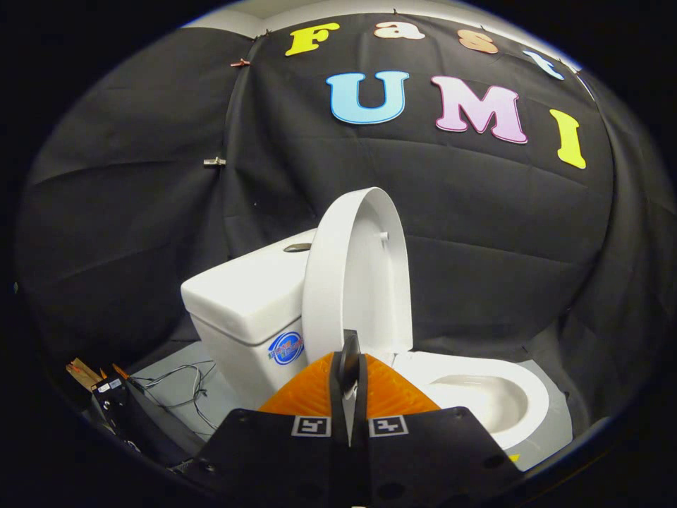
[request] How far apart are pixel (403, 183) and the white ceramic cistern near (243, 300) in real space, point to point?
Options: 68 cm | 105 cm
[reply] 68 cm
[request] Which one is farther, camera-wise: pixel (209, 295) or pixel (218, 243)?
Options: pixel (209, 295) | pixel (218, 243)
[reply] pixel (218, 243)
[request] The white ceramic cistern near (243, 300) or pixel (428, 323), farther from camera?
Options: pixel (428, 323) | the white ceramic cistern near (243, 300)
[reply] pixel (428, 323)
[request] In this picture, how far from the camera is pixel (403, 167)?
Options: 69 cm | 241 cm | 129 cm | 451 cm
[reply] 69 cm
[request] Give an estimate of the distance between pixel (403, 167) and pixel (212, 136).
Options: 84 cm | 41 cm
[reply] 84 cm
